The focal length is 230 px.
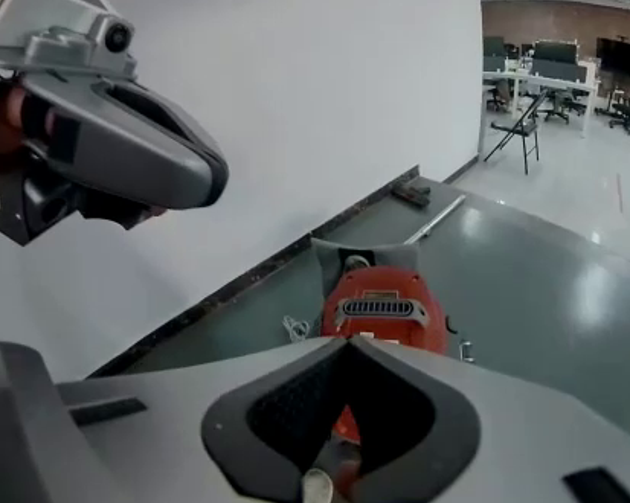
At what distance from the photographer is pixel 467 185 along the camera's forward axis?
5.464 ft

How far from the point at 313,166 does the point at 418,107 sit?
79.9 cm

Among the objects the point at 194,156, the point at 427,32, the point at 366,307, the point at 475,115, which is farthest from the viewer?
the point at 475,115

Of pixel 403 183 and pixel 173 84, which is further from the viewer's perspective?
pixel 403 183

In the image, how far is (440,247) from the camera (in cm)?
93.4

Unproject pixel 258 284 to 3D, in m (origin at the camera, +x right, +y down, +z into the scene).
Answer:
(-0.269, 0.157, 1.104)

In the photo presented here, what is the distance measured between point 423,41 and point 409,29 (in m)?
0.140

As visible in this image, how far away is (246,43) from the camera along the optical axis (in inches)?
23.78

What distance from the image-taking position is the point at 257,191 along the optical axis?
920mm

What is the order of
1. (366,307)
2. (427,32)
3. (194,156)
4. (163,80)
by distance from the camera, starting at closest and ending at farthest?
(194,156) → (366,307) → (163,80) → (427,32)

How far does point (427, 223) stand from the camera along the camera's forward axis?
1.053 metres

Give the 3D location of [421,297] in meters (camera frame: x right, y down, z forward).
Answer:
(0.173, 0.080, 0.352)

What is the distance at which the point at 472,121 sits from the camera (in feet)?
4.922

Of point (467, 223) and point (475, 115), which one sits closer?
point (467, 223)

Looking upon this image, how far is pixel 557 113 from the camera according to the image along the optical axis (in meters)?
2.069

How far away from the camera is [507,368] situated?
52.3cm

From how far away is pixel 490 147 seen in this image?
1.989 metres

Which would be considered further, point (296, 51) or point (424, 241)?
point (424, 241)

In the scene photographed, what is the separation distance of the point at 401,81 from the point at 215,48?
936mm

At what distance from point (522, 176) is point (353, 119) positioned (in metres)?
1.851

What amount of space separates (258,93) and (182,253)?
668 millimetres

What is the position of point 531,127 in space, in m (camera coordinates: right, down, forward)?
(1.951, -1.111, 1.343)

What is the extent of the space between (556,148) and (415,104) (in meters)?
2.421
